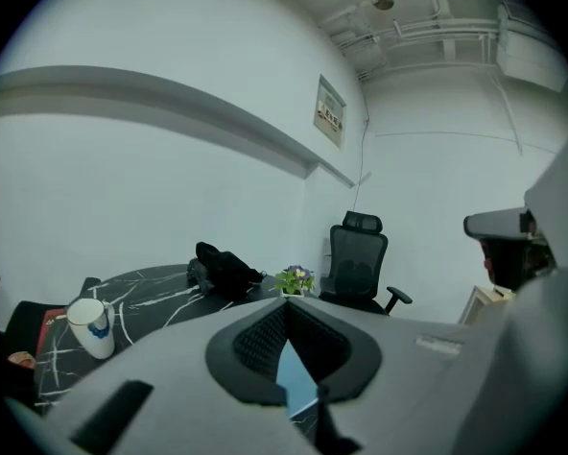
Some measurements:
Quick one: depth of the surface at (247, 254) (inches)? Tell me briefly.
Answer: Looking through the camera, the surface at (247, 254) is about 35.9 in away.
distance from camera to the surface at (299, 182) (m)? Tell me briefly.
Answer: The estimated depth of the surface at (299, 182) from the camera is 1.109 m.
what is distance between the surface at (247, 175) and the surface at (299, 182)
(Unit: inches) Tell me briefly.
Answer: The estimated distance from the surface at (299, 182) to the surface at (247, 175) is 18.0 in.
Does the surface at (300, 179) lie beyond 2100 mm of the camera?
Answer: No
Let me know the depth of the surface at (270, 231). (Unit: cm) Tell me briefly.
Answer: The distance between the lens and the surface at (270, 231) is 100.6 cm.
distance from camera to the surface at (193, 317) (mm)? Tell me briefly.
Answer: The depth of the surface at (193, 317) is 295 mm.
